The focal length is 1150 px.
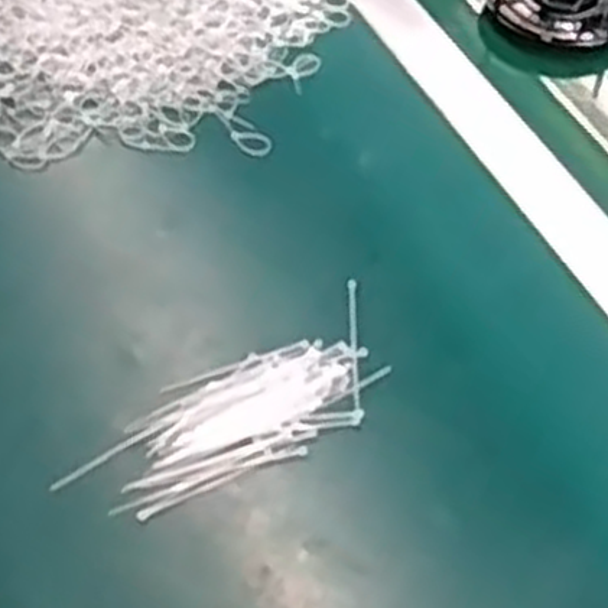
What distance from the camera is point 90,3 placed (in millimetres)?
727

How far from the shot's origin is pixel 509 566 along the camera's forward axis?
0.515 metres

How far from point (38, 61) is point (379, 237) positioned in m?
0.245

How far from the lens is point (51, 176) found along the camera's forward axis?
658 millimetres

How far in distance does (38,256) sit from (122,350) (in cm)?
7.6

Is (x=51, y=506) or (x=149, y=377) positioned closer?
(x=51, y=506)

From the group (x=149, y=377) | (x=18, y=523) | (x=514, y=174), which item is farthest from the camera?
(x=514, y=174)

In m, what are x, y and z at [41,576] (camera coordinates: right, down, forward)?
(-0.112, 0.116, 0.510)

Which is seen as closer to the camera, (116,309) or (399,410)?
(399,410)

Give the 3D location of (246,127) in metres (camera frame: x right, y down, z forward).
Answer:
(-0.034, -0.104, 0.678)

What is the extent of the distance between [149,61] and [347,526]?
32.4cm

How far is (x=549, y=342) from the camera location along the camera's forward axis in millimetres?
579

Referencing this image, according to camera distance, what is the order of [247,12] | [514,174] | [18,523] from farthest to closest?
[247,12] → [514,174] → [18,523]

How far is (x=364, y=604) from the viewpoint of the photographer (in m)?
0.508

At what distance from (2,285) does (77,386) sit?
7.6 centimetres

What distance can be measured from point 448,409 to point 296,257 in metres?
0.126

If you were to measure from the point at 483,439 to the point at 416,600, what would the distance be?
0.084 m

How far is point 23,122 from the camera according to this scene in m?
0.678

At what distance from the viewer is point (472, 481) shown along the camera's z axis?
1.770 ft

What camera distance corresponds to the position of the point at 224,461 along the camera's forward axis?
0.543 meters

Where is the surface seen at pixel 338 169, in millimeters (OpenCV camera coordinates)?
(20, -77, 660)

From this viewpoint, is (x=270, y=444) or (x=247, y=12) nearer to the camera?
(x=270, y=444)

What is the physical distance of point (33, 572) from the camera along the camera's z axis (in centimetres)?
51.1
